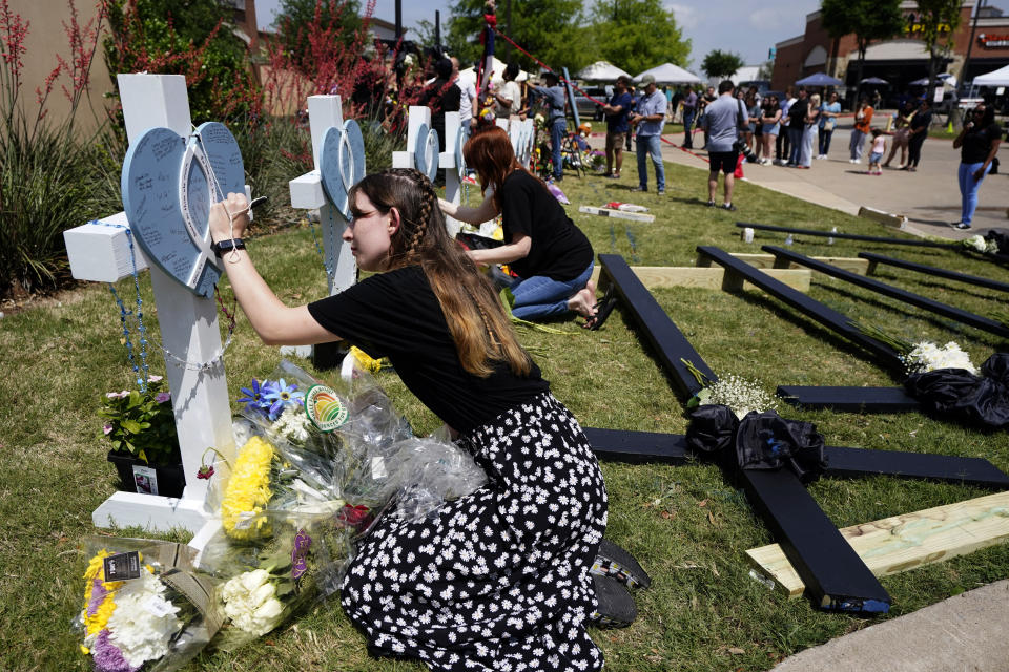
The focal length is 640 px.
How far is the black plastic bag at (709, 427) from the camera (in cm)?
320.1
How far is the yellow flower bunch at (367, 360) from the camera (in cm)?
393.6
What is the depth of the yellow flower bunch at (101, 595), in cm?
189.6
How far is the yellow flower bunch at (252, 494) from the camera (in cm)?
232.4
